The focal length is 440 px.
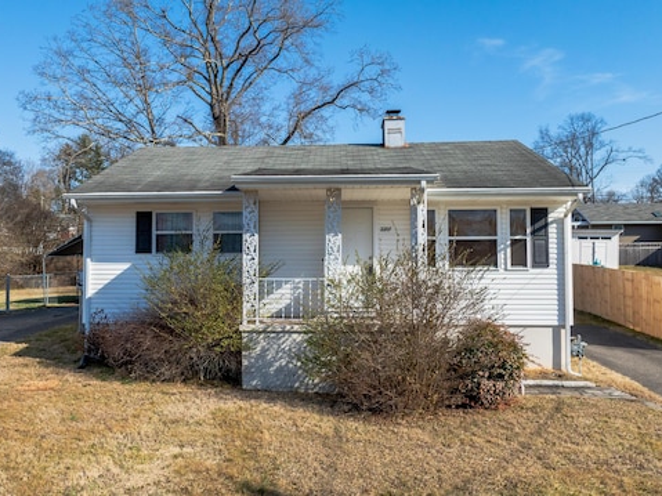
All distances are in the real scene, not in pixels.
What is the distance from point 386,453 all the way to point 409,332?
1.68 metres

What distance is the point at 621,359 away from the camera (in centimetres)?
1050

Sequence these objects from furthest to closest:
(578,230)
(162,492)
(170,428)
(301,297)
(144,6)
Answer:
(578,230) > (144,6) > (301,297) > (170,428) > (162,492)

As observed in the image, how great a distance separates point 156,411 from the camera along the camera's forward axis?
6003 millimetres

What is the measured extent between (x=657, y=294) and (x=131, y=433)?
44.4ft

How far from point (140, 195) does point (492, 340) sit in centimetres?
687

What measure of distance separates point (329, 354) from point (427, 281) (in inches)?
69.3

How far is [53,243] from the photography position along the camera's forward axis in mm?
28932

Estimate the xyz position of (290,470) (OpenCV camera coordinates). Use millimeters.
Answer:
(-419, 2276, 4477)

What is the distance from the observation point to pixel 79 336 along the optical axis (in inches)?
373

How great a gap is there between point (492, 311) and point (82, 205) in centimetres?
849

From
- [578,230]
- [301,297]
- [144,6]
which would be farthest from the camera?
[578,230]

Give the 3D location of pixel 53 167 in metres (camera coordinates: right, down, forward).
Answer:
(-18.90, -5.46, 28.31)

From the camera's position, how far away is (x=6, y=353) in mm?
8852

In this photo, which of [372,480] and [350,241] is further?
[350,241]

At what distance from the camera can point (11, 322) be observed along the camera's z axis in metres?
12.8

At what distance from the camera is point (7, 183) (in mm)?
31232

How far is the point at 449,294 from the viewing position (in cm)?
621

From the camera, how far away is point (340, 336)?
21.0 ft

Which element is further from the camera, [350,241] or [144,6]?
[144,6]

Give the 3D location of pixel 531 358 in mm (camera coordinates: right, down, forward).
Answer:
(3874, 2157, 8970)

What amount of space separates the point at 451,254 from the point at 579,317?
10.3 metres
